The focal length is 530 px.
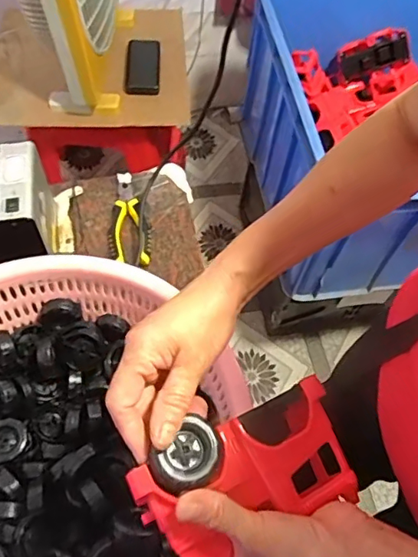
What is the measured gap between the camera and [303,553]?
12.69 inches

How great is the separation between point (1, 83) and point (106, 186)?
1.661ft

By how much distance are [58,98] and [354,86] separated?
67.1 cm

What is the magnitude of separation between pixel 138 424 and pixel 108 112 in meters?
0.859

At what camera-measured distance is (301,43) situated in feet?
3.844

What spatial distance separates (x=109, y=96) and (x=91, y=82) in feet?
0.175

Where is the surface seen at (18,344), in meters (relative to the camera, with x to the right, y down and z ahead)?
(-0.216, 0.074, 0.609)

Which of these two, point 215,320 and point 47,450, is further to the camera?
point 47,450

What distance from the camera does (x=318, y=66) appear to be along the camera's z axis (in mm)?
1163

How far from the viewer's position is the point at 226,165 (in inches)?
67.02

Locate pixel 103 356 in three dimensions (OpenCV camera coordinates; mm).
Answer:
(-119, 88, 608)

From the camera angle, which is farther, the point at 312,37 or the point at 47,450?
the point at 312,37

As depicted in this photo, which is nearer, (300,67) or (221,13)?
(300,67)

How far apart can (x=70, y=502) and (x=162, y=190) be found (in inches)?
17.81

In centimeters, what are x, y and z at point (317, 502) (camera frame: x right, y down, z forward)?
(7.3, 15.0, 36.5)

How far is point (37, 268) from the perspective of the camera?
0.582m

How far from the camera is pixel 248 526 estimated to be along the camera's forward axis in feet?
1.092

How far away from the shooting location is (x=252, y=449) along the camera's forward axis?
14.60 inches

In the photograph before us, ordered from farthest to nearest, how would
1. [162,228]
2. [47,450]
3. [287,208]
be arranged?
[162,228], [47,450], [287,208]

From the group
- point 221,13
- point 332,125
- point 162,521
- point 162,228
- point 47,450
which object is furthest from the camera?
point 221,13

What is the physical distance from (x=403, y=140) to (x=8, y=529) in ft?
1.603

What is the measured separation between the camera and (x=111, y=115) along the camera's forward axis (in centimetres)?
107.6

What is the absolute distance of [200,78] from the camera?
1.591m
